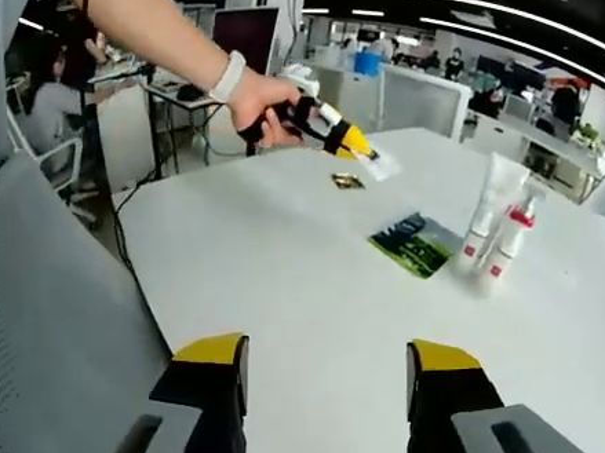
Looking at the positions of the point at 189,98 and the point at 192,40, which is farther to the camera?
the point at 189,98

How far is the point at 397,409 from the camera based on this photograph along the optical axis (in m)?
0.23

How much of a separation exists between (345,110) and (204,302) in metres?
3.03

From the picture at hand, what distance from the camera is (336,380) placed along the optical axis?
25.9 centimetres

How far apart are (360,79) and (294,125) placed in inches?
106.08

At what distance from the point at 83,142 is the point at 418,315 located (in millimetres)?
1811

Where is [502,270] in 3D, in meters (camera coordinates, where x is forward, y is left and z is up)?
(0.322, -0.265, -0.064)

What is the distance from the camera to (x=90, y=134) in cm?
133.1

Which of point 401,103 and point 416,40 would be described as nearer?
point 401,103

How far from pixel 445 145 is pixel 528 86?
4220 mm

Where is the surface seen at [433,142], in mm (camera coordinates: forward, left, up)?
(961, -478, 305)

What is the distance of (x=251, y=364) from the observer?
26.7 cm

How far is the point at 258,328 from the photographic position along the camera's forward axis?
0.996 ft

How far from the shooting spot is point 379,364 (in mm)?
276

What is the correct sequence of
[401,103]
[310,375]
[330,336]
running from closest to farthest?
[310,375]
[330,336]
[401,103]

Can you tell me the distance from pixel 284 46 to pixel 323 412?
170.92 inches

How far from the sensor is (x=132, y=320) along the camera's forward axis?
28.5cm

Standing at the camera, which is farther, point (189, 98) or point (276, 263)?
point (189, 98)

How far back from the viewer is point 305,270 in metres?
0.39

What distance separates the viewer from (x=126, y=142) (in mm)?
1544

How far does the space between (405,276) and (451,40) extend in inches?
240.05

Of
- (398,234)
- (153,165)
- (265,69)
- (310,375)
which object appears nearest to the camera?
(310,375)

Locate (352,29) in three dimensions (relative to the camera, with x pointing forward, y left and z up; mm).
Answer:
(4808, -942, 3931)
